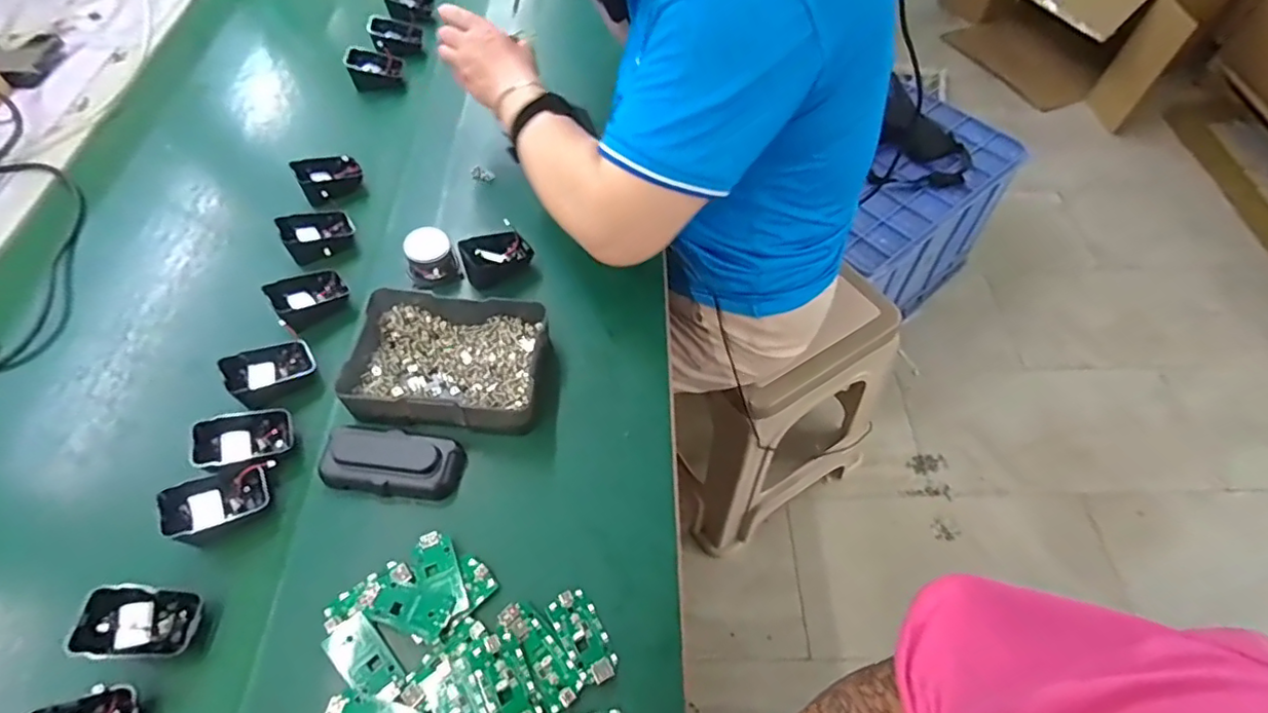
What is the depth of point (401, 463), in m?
0.473
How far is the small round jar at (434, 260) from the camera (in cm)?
59.8
